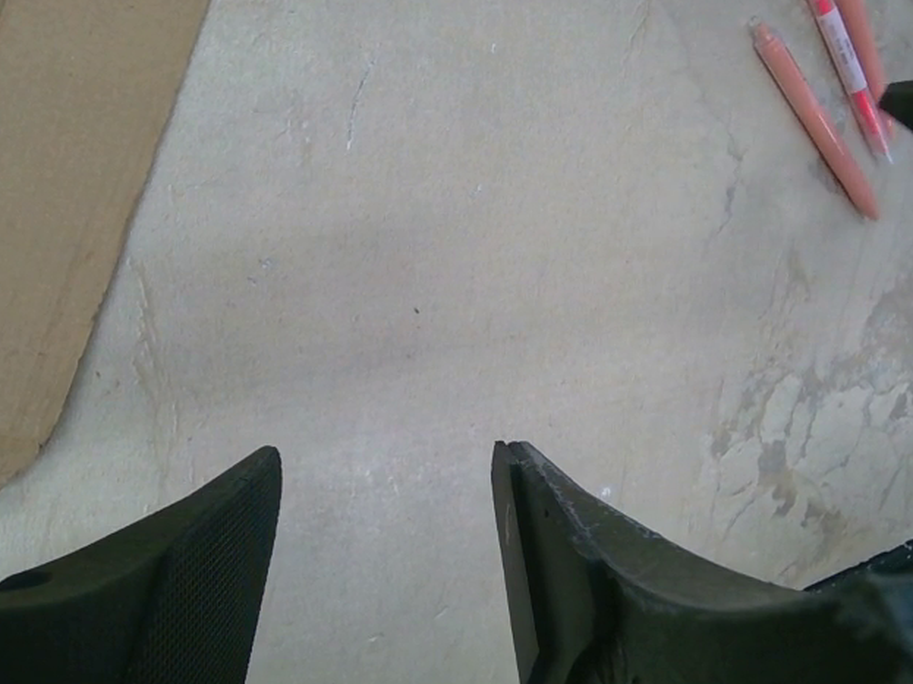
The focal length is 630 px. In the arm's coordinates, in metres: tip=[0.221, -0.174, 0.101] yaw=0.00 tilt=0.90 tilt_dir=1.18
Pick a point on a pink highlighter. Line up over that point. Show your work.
Pink highlighter: at (841, 53)
Spot straight below the gripper: (298, 407)
Offset right in the image ≈ 0.300 m
Offset up in the image ≈ 0.181 m
Image right, in the arm's axes = (cos(yaw), sin(yaw)) = (cos(0.00), sin(0.00)) = (1.000, 0.000)
Image up, in the arm's axes = (-sin(yaw), cos(yaw)) = (0.000, 1.000)
Move = offset right × image right + offset up × image up = 0.300 × (1.000, 0.000) + 0.181 × (0.000, 1.000) = (0.300, 0.181) m
Target = tip + move = (0.221, -0.174) + (0.300, 0.181) = (0.521, 0.007) m
Distance to move = √(0.300² + 0.181²) = 0.350 m
Lined up before moving (within 0.02 m)? 0.350 ≥ 0.02, so no
